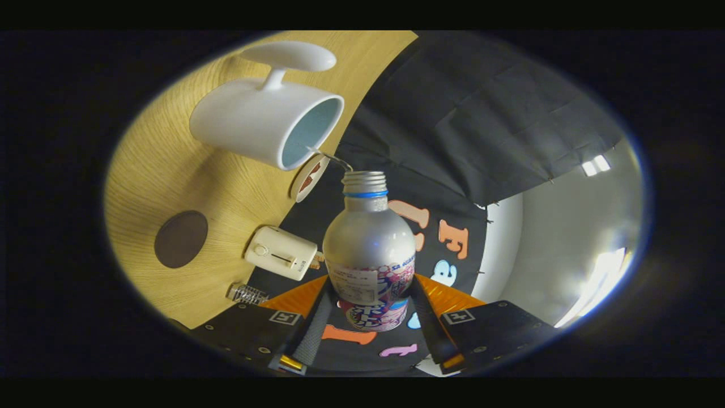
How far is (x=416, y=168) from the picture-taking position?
1.02 m

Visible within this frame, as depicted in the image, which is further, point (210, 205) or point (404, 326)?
point (404, 326)

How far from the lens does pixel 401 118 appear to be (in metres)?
0.75

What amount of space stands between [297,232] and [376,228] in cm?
76.1

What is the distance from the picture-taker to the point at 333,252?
0.11m

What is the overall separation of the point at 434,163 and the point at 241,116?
1031mm

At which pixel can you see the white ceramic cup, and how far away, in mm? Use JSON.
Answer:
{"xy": [257, 122], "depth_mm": 63}

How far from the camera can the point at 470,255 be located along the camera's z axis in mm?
1057

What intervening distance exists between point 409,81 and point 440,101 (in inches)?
6.38

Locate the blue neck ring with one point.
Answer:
(366, 195)

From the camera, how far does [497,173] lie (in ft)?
2.82

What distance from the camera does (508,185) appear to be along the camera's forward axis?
0.90 m

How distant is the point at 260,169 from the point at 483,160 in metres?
1.00

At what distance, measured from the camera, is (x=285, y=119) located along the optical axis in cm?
6.4

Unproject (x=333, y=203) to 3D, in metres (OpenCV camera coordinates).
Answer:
(-0.165, -0.043, 0.875)

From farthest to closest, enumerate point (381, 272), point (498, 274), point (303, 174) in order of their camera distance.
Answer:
point (498, 274)
point (303, 174)
point (381, 272)

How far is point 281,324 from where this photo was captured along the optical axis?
0.210 feet

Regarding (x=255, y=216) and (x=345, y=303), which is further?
(x=255, y=216)

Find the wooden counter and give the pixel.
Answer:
[153,170]

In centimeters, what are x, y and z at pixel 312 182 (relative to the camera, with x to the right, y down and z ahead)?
(-21.1, -12.4, 67.0)
